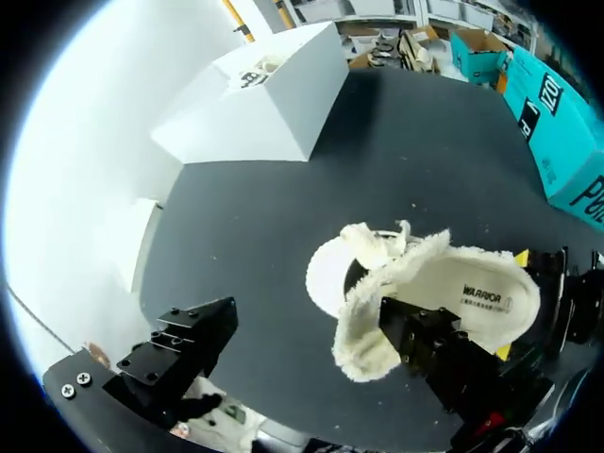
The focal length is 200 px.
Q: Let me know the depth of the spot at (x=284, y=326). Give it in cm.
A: Close to 22.1 cm.
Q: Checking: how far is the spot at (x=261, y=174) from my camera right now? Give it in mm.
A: About 309 mm from the camera.
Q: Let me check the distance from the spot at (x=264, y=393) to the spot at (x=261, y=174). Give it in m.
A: I get 0.327 m.
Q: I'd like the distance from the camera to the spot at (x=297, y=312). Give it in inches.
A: The spot at (x=297, y=312) sits about 8.7 in away.
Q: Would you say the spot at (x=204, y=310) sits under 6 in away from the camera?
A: yes
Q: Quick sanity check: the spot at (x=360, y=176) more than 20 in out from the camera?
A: no
